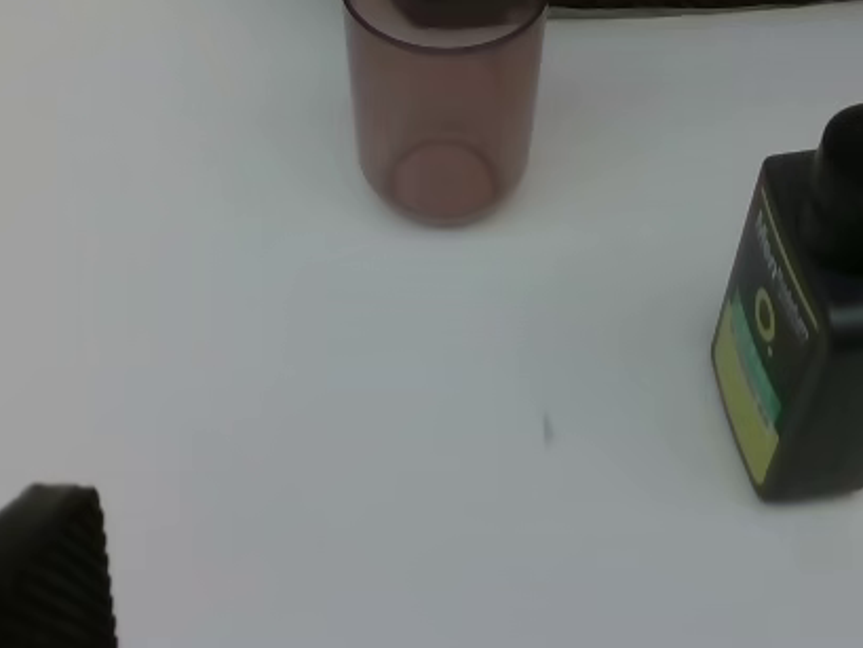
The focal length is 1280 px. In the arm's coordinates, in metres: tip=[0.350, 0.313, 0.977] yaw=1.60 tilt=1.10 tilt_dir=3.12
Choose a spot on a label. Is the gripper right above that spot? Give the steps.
Label: pixel (769, 326)
Spot straight below the gripper: below the picture
Gap right in the picture ≈ 0.103 m
Gap up in the picture ≈ 0.156 m
Picture right, in the arm's axes = (cos(yaw), sin(yaw)) = (cos(1.60), sin(1.60)) = (-0.029, 1.000)
Picture up, in the arm's axes = (-sin(yaw), cos(yaw)) = (-1.000, -0.029)
Move = gap right * picture right + gap up * picture up = 0.103 * (-0.029, 1.000) + 0.156 * (-1.000, -0.029) = (-0.159, 0.098) m
New position = tip + move = (0.350, 0.313) + (-0.159, 0.098) = (0.191, 0.411) m
Length of the move = sqrt((-0.159)^2 + 0.098^2) = 0.187 m
Lined up (within 0.02 m)? 0.187 >= 0.02, so no
